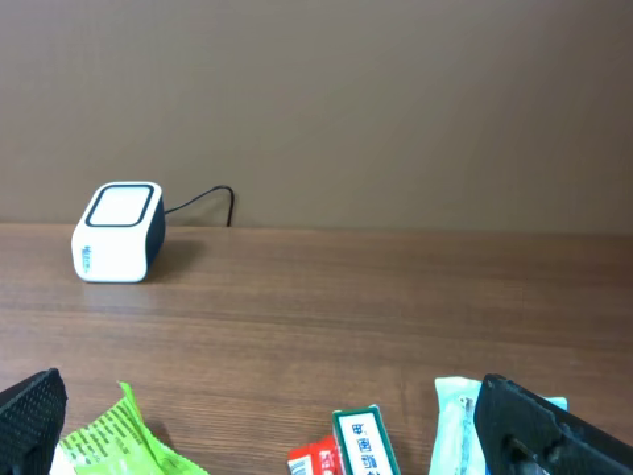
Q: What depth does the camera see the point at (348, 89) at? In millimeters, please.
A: 552 millimeters
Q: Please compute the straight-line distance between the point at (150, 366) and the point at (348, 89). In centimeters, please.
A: 40.3 centimeters
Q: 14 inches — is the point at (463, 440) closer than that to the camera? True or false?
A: True
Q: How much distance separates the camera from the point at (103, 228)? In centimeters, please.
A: 47.2 centimeters
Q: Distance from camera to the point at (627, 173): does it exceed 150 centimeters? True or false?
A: False
